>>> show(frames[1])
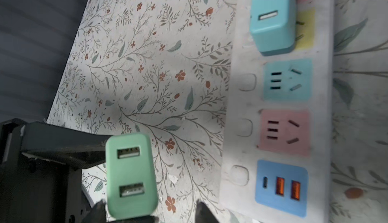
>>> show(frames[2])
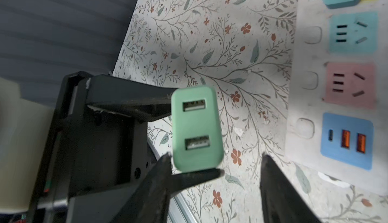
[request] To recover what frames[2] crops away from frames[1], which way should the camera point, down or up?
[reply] up
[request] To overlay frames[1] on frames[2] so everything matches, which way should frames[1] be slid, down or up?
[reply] up
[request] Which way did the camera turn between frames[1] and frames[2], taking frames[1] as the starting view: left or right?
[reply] left
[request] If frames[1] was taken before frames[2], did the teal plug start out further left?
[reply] yes
